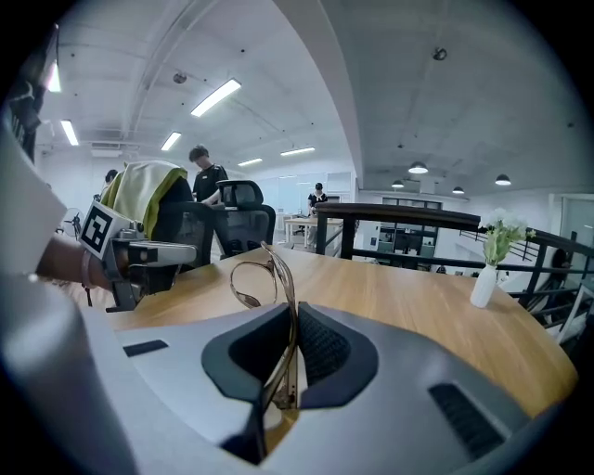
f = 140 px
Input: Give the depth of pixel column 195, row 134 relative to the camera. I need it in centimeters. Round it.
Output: 361 cm
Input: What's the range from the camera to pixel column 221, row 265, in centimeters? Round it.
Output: 54 cm
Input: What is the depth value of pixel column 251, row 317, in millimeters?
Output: 78 mm
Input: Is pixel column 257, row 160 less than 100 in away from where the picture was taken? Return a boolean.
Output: false
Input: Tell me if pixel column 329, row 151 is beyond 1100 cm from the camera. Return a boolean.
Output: false
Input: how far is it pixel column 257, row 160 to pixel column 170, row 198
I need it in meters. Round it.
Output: 5.92 m
